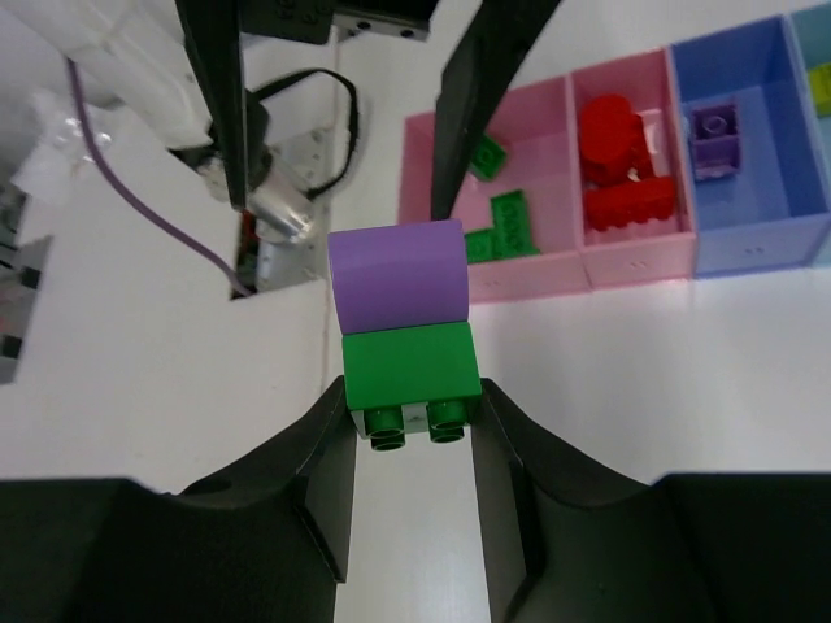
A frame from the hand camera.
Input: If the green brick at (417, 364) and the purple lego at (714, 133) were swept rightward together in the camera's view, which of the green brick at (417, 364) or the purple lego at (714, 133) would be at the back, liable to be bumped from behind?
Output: The green brick
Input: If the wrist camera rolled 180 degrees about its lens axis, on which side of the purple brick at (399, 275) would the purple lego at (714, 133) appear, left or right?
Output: Left
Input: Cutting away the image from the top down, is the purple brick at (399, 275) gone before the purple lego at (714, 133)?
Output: No
